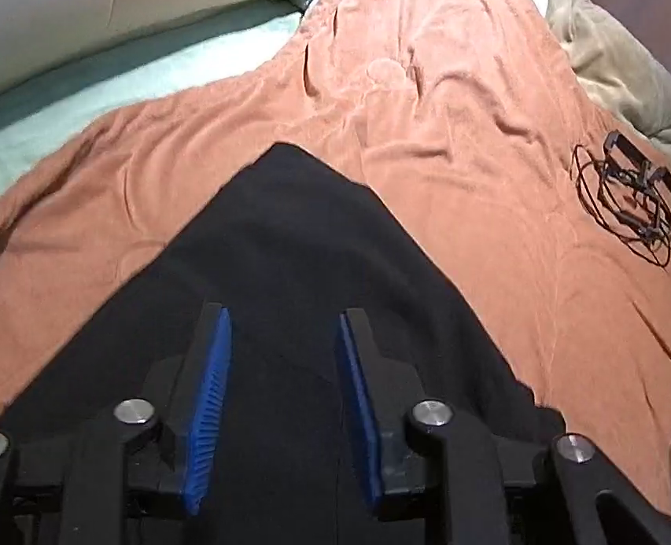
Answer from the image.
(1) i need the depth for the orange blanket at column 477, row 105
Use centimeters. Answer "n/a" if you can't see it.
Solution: 58.5 cm
